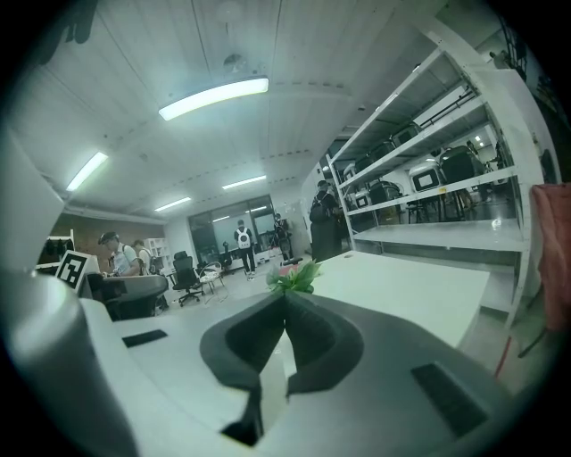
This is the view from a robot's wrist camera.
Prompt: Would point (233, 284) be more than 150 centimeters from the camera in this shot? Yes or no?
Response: yes

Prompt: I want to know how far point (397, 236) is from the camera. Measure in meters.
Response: That's 1.203 meters.

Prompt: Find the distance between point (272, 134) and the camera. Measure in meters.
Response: Roughly 2.268 meters from the viewpoint.

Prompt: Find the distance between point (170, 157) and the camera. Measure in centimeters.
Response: Around 185.8 centimeters.

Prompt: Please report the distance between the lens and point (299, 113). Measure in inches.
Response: It's about 73.3 inches away.

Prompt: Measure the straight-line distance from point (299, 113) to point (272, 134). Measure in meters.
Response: I get 0.642 meters.

